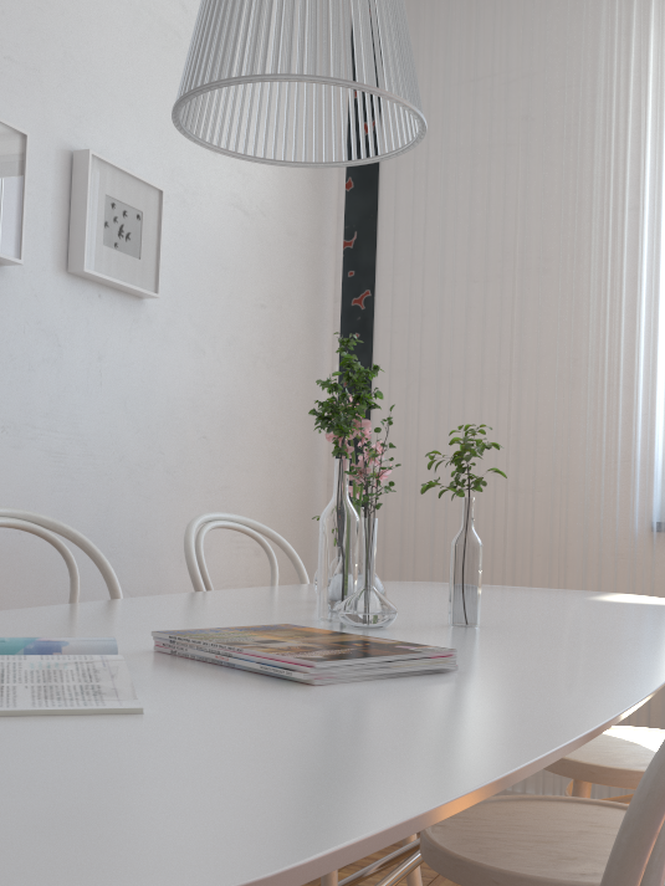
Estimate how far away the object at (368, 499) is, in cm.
151.5
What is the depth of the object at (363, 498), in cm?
177.6
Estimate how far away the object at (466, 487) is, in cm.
160.2
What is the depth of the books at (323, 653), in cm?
115.6
